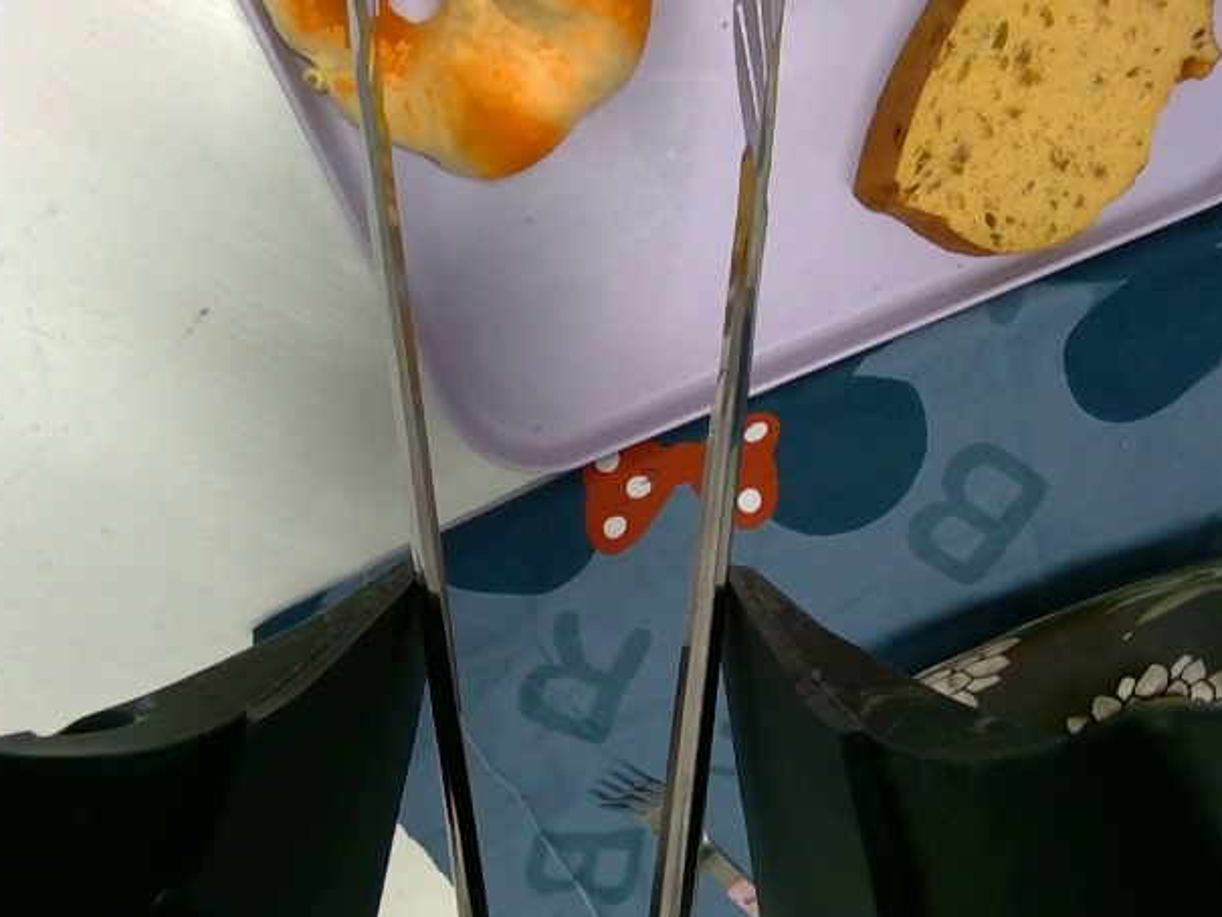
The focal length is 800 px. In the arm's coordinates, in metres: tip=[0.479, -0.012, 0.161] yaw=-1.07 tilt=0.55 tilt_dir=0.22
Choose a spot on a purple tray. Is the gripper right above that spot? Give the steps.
Purple tray: pixel (570, 277)
Spot straight below the gripper: (523, 402)
Offset right in the image ≈ 0.018 m
Offset up in the image ≈ 0.043 m
Image right, in the arm's axes = (cos(yaw), sin(yaw)) = (cos(-1.07), sin(-1.07)) = (0.480, -0.877)
Image up, in the arm's axes = (-sin(yaw), cos(yaw)) = (0.877, 0.480)
Move = offset right · image right + offset up · image up = 0.018 · (0.480, -0.877) + 0.043 · (0.877, 0.480) = (0.046, 0.005) m
New position = tip + move = (0.479, -0.012) + (0.046, 0.005) = (0.525, -0.007) m
Length of the move = √(0.046² + 0.005²) = 0.046 m
Lined up (within 0.02 m)? 0.046 ≥ 0.02, so no
